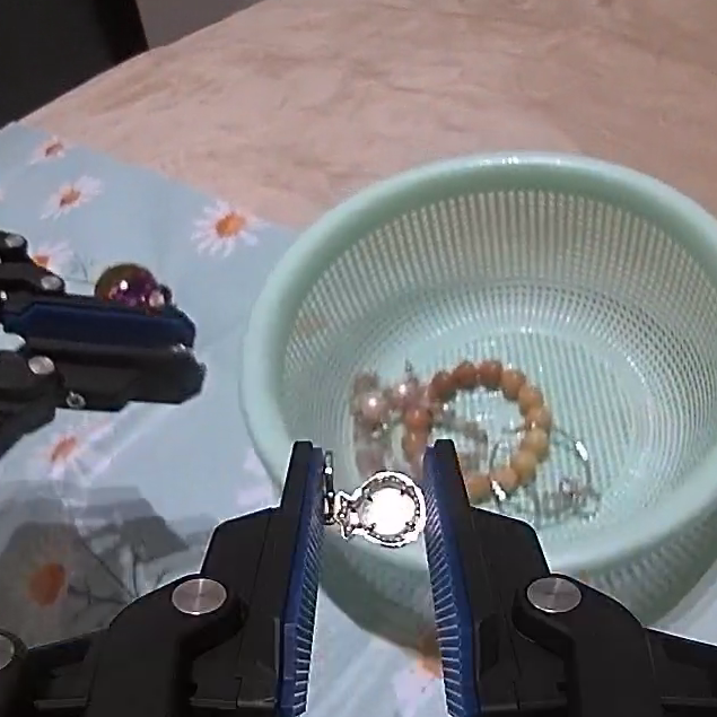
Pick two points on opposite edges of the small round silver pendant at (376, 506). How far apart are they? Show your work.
Real size ≈ 1.3 cm
Edges: (376, 473), (376, 543)
Apparent size = 543 - 473 = 70 px
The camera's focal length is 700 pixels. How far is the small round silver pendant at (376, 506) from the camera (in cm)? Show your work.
Distance = focal length · real size / apparent size = 700 · 1.3 / 70 = 13.0 cm
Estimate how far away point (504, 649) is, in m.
0.071
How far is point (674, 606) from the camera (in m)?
0.230
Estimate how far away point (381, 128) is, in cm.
55.6
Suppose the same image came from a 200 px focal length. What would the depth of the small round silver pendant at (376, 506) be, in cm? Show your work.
Distance = focal length · real size / apparent size = 200 · 1.3 / 70 = 3.7 cm
